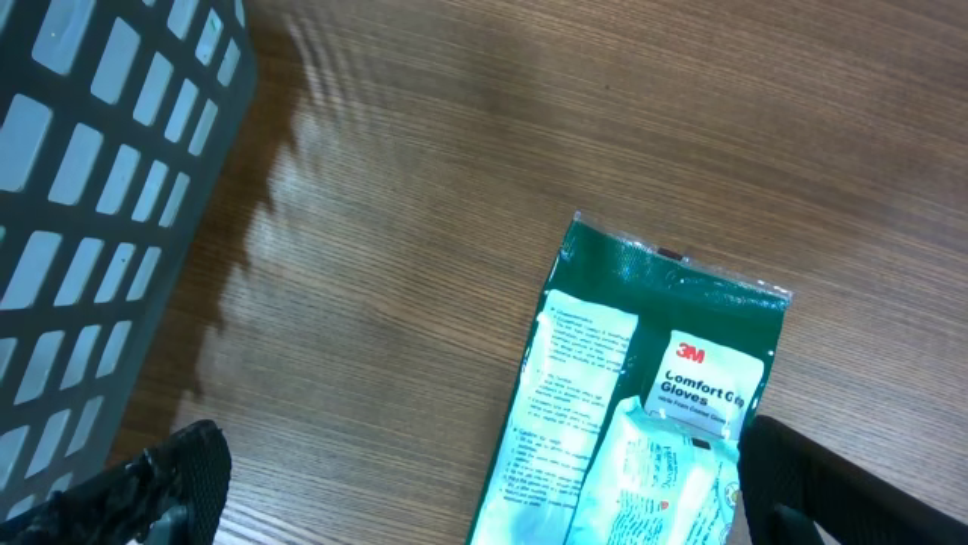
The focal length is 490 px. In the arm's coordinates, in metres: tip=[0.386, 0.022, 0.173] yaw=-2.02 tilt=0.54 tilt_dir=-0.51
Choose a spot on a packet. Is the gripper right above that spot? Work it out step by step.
Packet: pixel (654, 338)
Where the gripper would land: (470, 360)
Error right in the image ~ 0.101 m
Error up in the image ~ 0.013 m
Image right, in the arm's axes = (cos(yaw), sin(yaw)) = (cos(-2.02), sin(-2.02)) = (-0.434, -0.901)
Image up, in the arm's axes = (-sin(yaw), cos(yaw)) = (0.901, -0.434)
Move = error right * image right + error up * image up = 0.101 * (-0.434, -0.901) + 0.013 * (0.901, -0.434) = (-0.032, -0.097) m
New position = tip + move = (0.386, 0.022) + (-0.032, -0.097) = (0.354, -0.075) m
Length of the move = sqrt((-0.032)**2 + (-0.097)**2) = 0.102 m
Lined up (within 0.02 m)? 0.102 >= 0.02, so no
